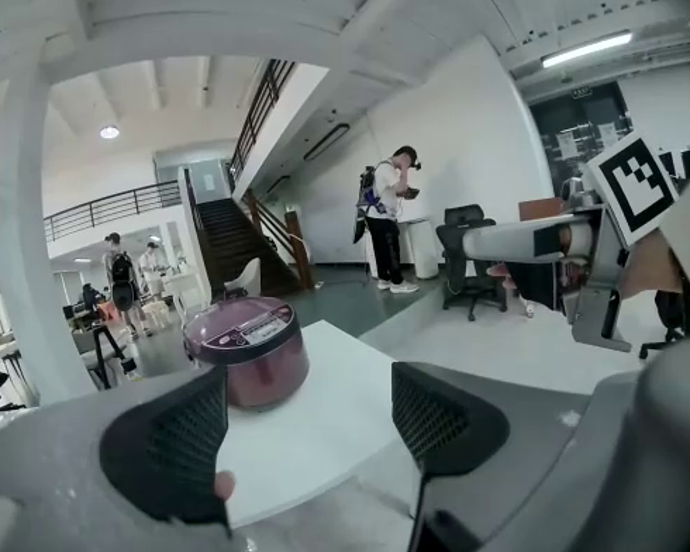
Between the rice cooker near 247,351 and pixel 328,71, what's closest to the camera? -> The rice cooker near 247,351, it seems.
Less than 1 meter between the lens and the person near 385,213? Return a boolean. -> False
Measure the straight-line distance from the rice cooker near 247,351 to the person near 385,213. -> ~1.91 meters
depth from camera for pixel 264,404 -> I'd estimate 0.39 meters.
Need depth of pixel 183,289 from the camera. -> 2.53 meters or so.
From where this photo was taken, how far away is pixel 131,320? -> I'd say 2.47 meters.
